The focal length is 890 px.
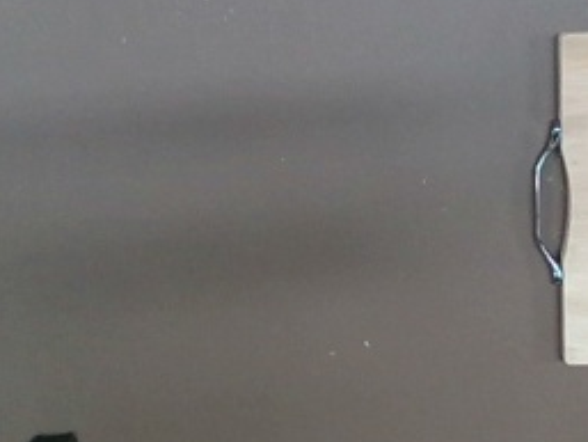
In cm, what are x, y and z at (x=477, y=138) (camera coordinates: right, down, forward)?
(12.7, -5.7, 60.5)

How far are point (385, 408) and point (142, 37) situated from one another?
32.1 cm

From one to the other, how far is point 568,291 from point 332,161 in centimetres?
19.0

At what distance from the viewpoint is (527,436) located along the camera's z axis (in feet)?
2.162

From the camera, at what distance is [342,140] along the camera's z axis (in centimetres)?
62.0

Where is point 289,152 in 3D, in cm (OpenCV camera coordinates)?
(-0.2, -4.9, 62.8)

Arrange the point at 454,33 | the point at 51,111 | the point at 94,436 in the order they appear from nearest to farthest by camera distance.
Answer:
the point at 454,33
the point at 51,111
the point at 94,436

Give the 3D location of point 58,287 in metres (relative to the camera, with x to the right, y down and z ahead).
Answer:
(-0.171, 0.047, 0.684)

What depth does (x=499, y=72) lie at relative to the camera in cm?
59.0

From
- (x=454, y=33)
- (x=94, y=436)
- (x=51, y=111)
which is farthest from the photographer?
(x=94, y=436)

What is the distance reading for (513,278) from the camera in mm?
628

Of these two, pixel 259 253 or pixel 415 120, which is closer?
pixel 415 120

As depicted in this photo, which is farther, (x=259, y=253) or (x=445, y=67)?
(x=259, y=253)

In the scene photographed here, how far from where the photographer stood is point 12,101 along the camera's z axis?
65.0cm

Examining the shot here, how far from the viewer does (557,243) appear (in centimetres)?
61.4

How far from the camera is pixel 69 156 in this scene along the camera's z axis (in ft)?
2.147

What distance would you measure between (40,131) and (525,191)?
0.347 metres

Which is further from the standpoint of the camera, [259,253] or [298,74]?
[259,253]

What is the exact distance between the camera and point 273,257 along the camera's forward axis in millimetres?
651

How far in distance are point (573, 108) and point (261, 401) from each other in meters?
0.314

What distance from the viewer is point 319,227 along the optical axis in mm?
640

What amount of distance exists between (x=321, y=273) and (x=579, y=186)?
19.4cm

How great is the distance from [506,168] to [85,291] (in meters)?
0.320
